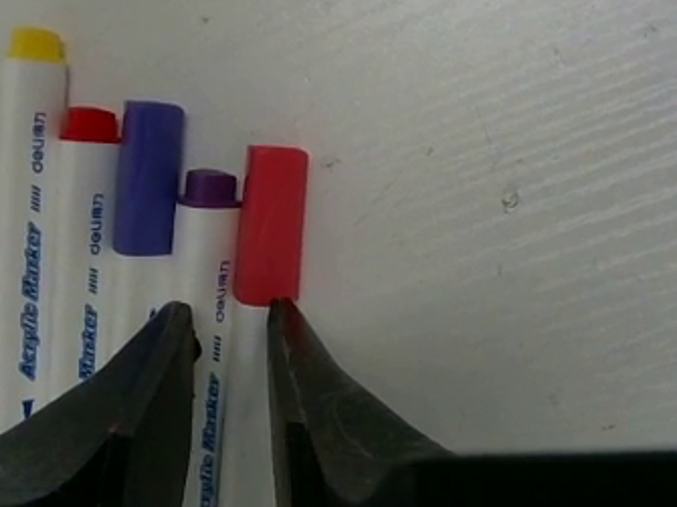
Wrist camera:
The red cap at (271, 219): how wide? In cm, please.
1.2 cm
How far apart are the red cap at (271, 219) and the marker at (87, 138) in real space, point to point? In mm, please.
40 mm
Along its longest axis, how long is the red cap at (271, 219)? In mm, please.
30 mm
